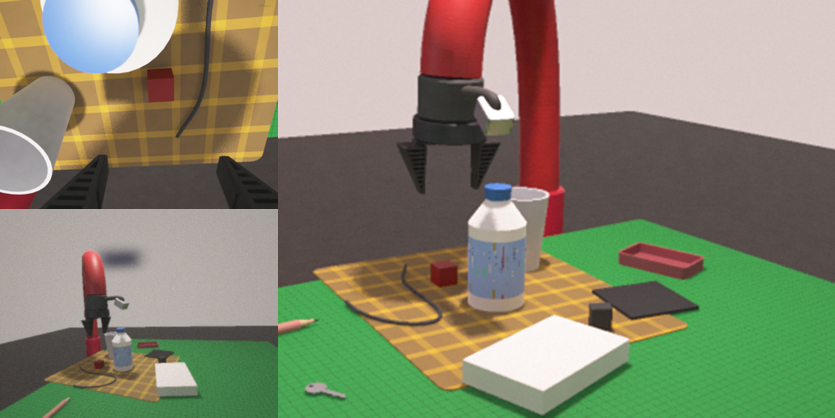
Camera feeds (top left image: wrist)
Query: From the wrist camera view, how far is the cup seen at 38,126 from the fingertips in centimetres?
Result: 9.3 cm
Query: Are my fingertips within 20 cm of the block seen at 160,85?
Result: Yes
